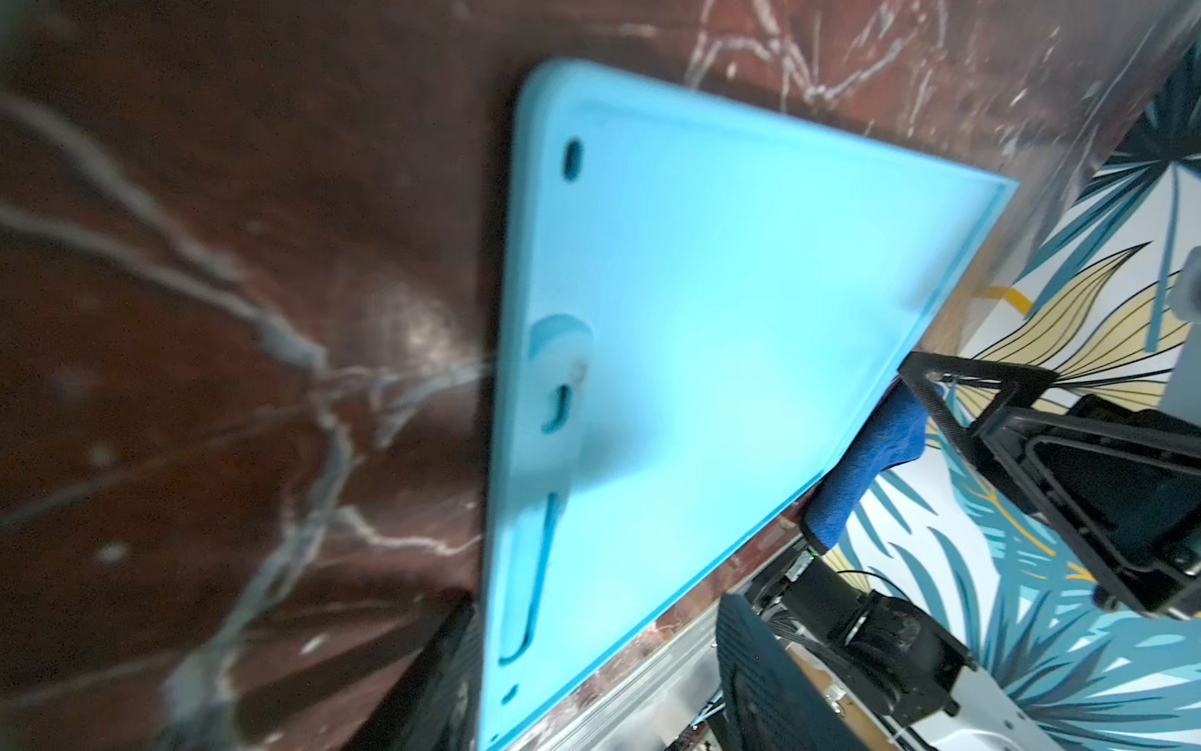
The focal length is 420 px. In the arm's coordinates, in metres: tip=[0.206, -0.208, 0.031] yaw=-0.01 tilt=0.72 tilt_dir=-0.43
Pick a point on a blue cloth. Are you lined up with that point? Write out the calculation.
Blue cloth: pixel (890, 442)
Where the gripper would land, going straight down: (559, 554)
Error right in the picture ≈ 0.292 m
Error up in the picture ≈ -0.165 m (measured in the arm's xy plane; from this camera angle, the point appears above the landing spot)
Picture right, in the arm's axes = (cos(yaw), sin(yaw)) = (cos(-0.01), sin(-0.01)) = (1.000, -0.010)
Picture up, in the arm's axes = (-sin(yaw), cos(yaw)) = (0.010, 1.000)
Move = error right × picture right + error up × picture up = 0.292 × (1.000, -0.010) + (-0.165) × (0.010, 1.000) = (0.290, -0.168) m
New position = tip + move = (0.206, -0.208) + (0.290, -0.168) = (0.496, -0.376) m
Length of the move = √(0.290² + (-0.168)²) = 0.335 m
Lined up (within 0.02 m)? 0.335 ≥ 0.02, so no
